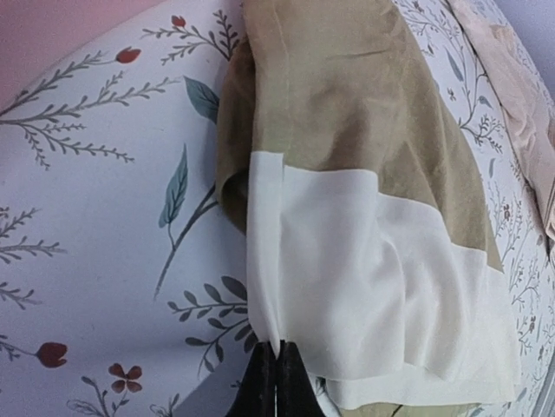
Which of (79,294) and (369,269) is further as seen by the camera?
(369,269)

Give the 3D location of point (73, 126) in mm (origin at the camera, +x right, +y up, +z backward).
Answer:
(-70, 27, -84)

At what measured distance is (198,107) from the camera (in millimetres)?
103

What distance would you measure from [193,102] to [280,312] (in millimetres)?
80

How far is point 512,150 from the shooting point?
0.211 meters

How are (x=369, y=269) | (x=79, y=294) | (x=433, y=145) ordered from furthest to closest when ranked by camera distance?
(x=433, y=145) → (x=369, y=269) → (x=79, y=294)

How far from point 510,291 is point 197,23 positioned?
0.269m

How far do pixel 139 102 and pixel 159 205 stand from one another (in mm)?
39

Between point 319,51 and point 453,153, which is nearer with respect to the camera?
point 319,51

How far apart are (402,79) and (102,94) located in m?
0.137

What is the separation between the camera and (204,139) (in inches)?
4.03

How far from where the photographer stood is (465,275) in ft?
0.424

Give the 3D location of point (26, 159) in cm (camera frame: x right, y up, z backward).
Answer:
(-8.5, 1.5, -7.6)

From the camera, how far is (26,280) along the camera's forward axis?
0.070 meters

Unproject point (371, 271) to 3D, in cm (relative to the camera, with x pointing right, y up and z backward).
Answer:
(3.4, -2.3, -9.7)

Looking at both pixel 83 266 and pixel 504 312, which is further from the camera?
pixel 504 312

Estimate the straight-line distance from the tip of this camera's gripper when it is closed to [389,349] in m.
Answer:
0.041

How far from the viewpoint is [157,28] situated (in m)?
0.101

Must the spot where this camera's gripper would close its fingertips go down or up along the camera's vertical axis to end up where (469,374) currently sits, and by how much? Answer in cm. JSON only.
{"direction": "down", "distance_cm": 5.0}

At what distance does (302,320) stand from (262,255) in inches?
0.98

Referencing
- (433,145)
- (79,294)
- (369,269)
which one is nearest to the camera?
(79,294)

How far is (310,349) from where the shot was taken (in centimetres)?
9.0

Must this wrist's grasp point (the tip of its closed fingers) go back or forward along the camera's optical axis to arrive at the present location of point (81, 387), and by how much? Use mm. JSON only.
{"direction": "back", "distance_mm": 23}

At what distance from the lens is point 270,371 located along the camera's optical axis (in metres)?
0.078

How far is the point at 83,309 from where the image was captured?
0.077 m

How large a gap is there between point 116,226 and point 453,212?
150mm

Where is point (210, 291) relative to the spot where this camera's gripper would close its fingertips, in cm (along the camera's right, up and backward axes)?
(-2.2, 2.3, -0.1)
